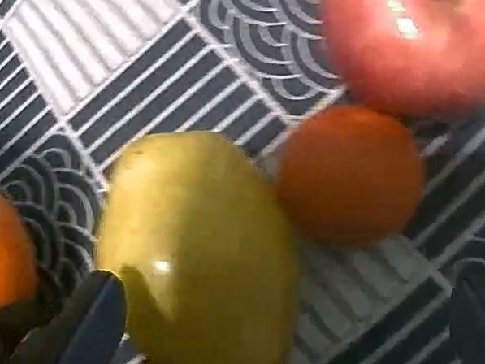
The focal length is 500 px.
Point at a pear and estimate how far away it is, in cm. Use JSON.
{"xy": [201, 260], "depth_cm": 12.5}
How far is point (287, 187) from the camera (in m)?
0.155
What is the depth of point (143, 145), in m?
0.142
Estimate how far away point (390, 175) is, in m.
0.145
